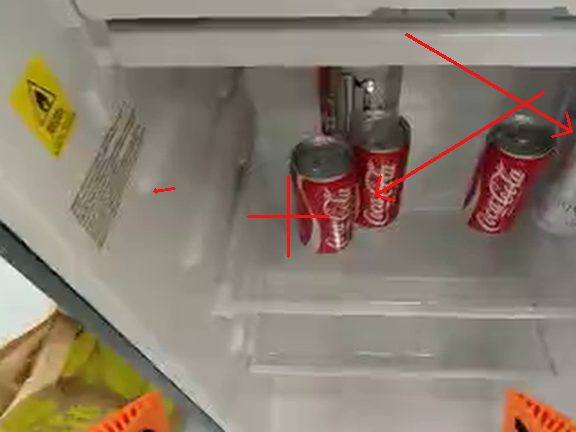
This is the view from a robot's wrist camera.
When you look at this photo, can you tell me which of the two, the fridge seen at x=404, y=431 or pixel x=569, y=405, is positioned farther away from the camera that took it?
The fridge seen at x=404, y=431.
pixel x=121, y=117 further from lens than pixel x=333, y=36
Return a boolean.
True
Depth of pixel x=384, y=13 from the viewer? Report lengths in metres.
0.205 metres.
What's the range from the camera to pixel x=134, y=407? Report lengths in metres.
0.155 metres.
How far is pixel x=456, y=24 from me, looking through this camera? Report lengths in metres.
0.204 metres.
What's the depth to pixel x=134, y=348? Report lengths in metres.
0.292 metres.
